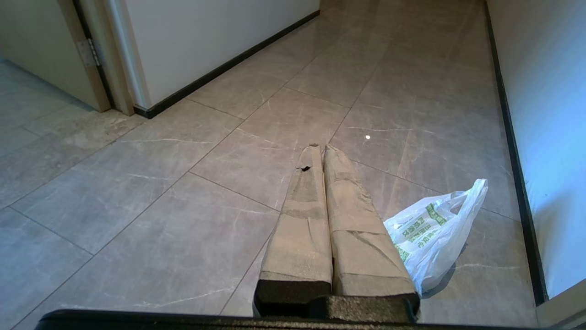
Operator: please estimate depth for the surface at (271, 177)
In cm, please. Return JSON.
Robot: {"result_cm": 114.7}
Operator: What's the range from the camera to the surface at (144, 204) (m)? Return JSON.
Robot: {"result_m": 0.991}
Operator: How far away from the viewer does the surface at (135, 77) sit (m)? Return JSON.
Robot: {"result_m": 1.207}
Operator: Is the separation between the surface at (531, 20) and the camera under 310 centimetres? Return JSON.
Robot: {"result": true}
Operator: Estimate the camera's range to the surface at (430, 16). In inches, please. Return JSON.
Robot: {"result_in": 123.6}
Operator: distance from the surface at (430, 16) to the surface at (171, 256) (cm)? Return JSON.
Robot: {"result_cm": 346.7}
